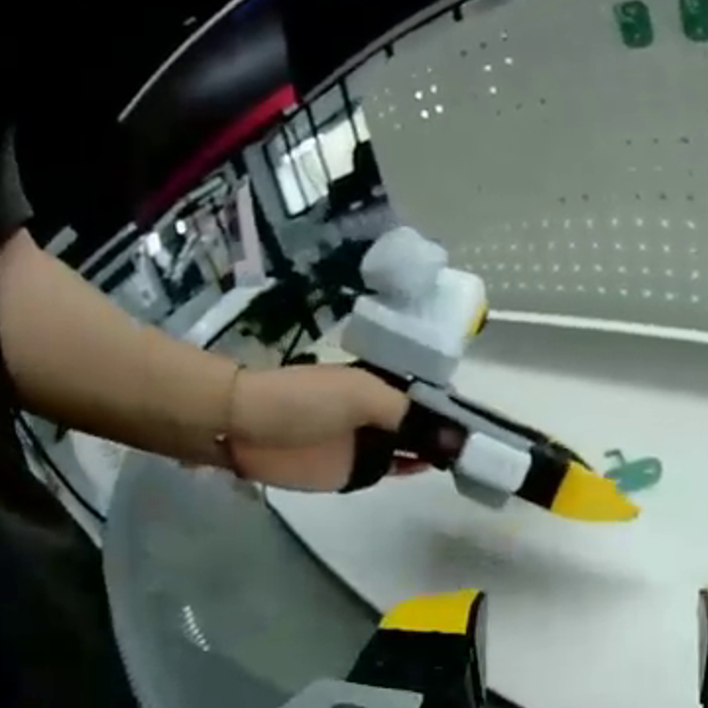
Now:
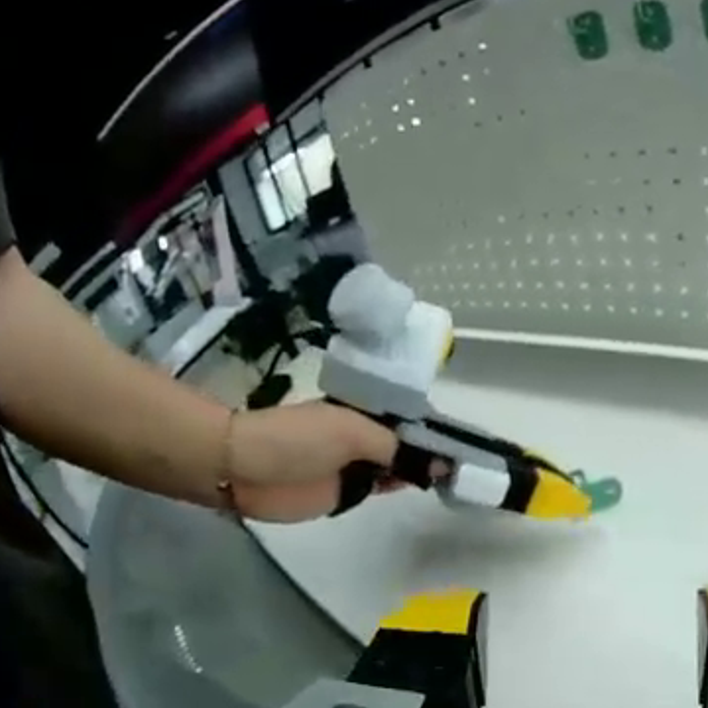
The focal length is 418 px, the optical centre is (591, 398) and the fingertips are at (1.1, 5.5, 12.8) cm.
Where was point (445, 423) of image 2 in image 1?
[471, 405]
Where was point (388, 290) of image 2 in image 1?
[420, 250]
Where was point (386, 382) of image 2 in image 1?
[413, 343]
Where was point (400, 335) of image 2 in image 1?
[429, 295]
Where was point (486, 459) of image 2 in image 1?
[510, 437]
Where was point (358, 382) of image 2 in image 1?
[385, 342]
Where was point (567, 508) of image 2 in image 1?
[591, 492]
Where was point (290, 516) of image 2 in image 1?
[303, 482]
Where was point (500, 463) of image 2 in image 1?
[523, 444]
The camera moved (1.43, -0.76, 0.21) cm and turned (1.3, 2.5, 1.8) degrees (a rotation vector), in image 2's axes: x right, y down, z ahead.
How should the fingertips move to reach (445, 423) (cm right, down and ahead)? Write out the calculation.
Match in image 1: (471, 405)
Lens distortion: too large to triangulate
Depth ~ 25.6 cm
Right of the camera ~ -9.4 cm
Down from the camera ~ 1.7 cm
From the fingertips = (right, down, depth) - fingertips = (-9.4, 1.7, 25.6) - (1.1, 5.5, 12.8) = (-10.5, -3.8, 12.8) cm
Would the fingertips close on that exact spot? no
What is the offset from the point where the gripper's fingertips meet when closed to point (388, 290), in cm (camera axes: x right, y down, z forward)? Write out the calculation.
Match in image 1: (420, 250)
Lens distortion: too large to triangulate
Depth ~ 19.0 cm
Right of the camera ~ -10.4 cm
Down from the camera ~ -5.5 cm
From the fingertips = (right, down, depth) - fingertips = (-10.4, -5.5, 19.0) - (1.1, 5.5, 12.8) = (-11.5, -11.0, 6.2) cm
Would the fingertips close on that exact spot? no
